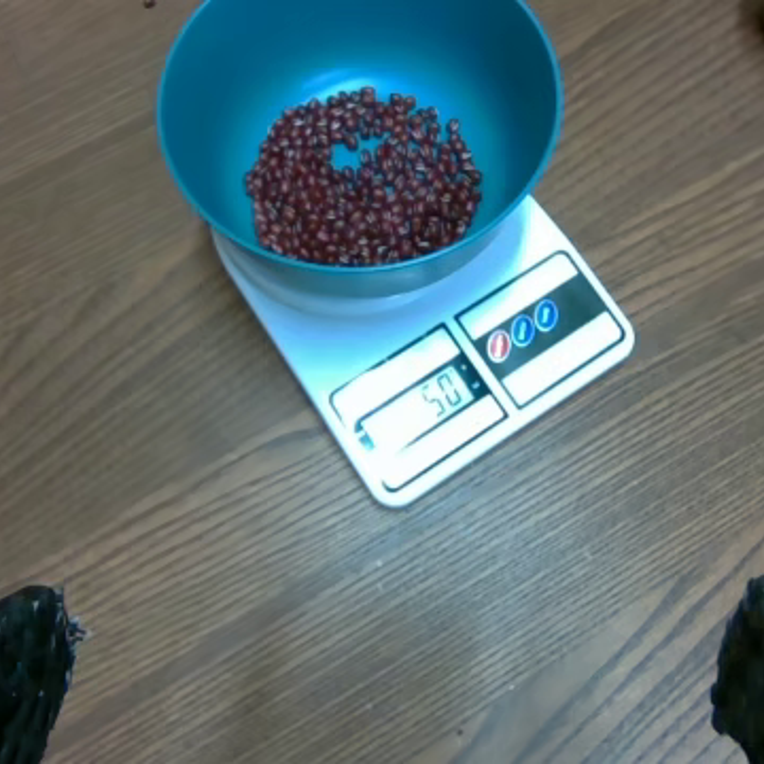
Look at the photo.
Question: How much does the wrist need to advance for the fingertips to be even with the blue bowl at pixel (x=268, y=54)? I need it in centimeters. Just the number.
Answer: 29.2

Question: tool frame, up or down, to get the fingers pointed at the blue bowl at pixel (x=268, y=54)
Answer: up

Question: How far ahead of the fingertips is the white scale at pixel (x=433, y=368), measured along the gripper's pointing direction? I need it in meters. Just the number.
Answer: 0.230

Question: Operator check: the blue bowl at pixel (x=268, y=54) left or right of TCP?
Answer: left

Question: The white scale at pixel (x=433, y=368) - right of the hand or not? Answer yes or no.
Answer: yes

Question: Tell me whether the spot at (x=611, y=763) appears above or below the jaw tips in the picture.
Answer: below

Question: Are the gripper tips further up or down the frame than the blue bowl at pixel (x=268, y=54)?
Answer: down

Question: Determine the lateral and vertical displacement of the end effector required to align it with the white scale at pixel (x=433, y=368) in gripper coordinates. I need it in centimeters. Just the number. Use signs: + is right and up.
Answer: [1.4, -6.7]

